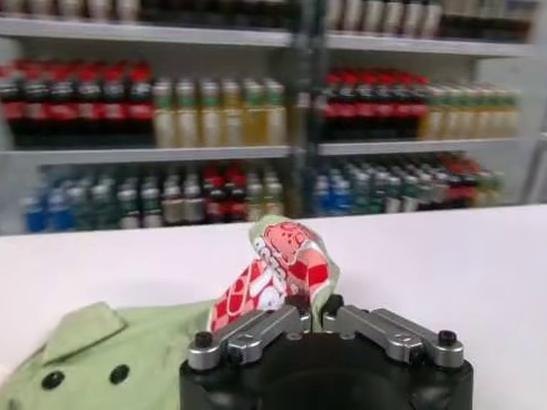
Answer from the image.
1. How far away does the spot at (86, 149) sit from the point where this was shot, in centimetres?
115.5
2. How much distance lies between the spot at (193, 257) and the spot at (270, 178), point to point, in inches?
37.1
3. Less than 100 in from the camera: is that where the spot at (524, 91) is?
Yes.
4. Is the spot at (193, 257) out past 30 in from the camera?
No.
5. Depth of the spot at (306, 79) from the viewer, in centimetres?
113.1
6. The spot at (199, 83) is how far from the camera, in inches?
49.7
